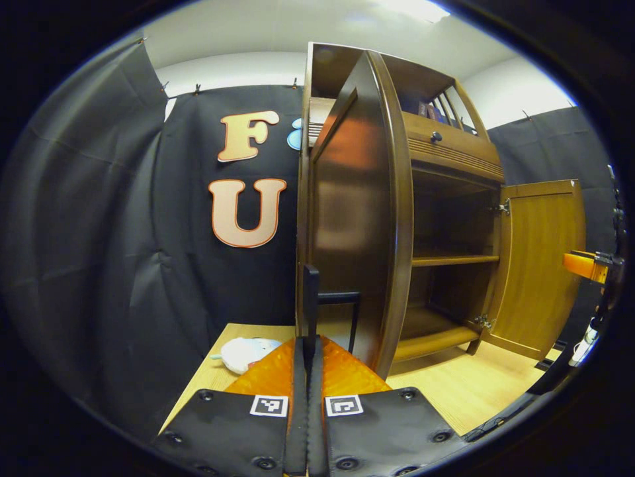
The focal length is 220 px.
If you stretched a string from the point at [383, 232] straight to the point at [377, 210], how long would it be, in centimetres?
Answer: 1.9
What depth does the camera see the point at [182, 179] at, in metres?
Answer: 0.782
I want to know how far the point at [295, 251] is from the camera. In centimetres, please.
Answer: 85.2
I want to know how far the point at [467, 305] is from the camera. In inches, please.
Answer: 21.2
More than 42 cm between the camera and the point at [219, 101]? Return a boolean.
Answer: true
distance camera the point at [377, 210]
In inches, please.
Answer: 5.3
